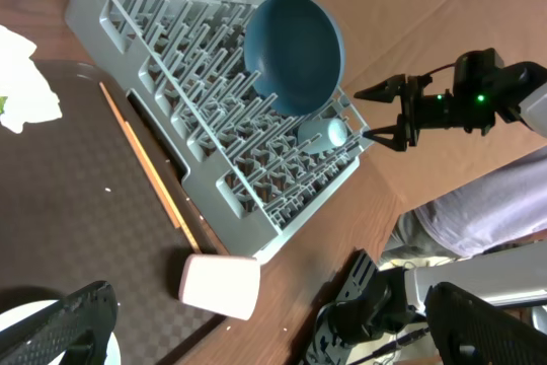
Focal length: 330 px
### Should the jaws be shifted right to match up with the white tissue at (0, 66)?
no

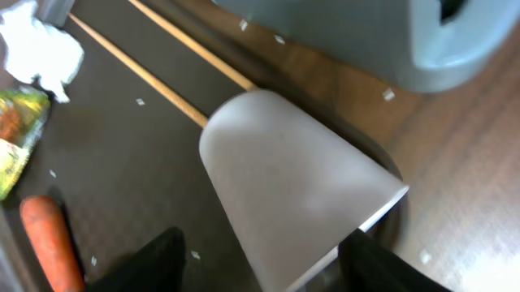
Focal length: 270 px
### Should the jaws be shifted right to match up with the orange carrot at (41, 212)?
no

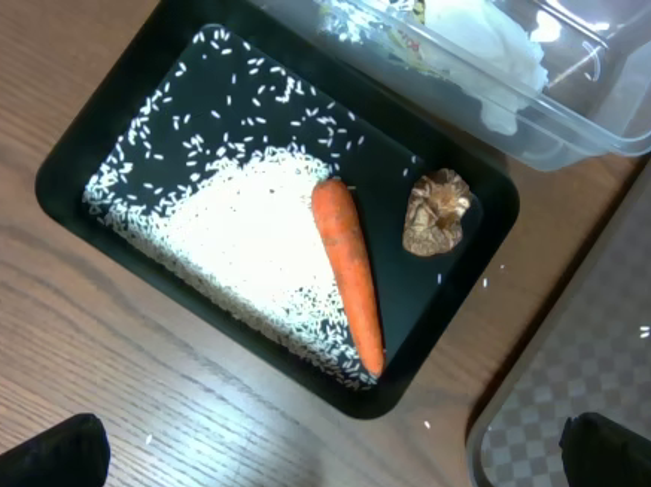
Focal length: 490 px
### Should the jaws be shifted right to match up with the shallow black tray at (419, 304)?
yes

